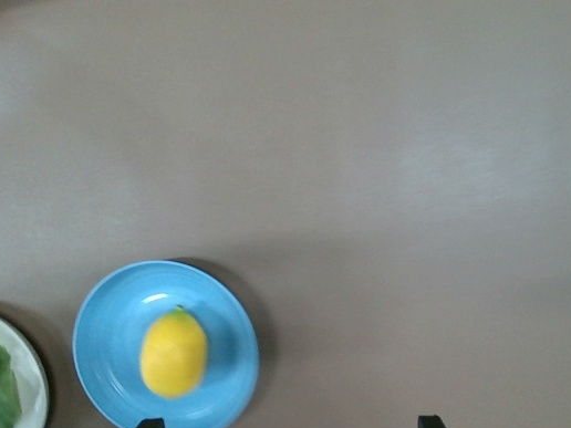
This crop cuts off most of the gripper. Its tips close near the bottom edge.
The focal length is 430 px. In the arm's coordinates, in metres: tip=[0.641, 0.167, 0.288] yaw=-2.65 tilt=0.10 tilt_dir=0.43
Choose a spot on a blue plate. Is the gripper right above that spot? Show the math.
Blue plate: pixel (106, 333)
Spot straight below the gripper: (335, 294)
Error right in the image ≈ -0.246 m
Error up in the image ≈ -0.042 m
Image right, in the arm's axes = (cos(yaw), sin(yaw)) = (cos(-2.65), sin(-2.65)) = (-0.882, -0.472)
Image up, in the arm's axes = (-sin(yaw), cos(yaw)) = (0.472, -0.882)
Move = error right · image right + error up · image up = -0.246 · (-0.882, -0.472) + (-0.042) · (0.472, -0.882) = (0.197, 0.153) m
Target = tip + move = (0.641, 0.167) + (0.197, 0.153) = (0.838, 0.320) m
Distance to move = √(0.197² + 0.153²) = 0.249 m
Lined up (within 0.02 m)? 0.249 ≥ 0.02, so no
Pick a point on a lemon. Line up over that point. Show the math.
Lemon: pixel (173, 352)
Spot straight below the gripper: (335, 294)
Error right in the image ≈ -0.151 m
Error up in the image ≈ -0.046 m
Image right, in the arm's axes = (cos(yaw), sin(yaw)) = (cos(-2.65), sin(-2.65)) = (-0.882, -0.472)
Image up, in the arm's axes = (-sin(yaw), cos(yaw)) = (0.472, -0.882)
Move = error right · image right + error up · image up = -0.151 · (-0.882, -0.472) + (-0.046) · (0.472, -0.882) = (0.111, 0.112) m
Target = tip + move = (0.641, 0.167) + (0.111, 0.112) = (0.752, 0.279) m
Distance to move = √(0.111² + 0.112²) = 0.158 m
Lined up before the move (within 0.02 m)? 0.158 ≥ 0.02, so no
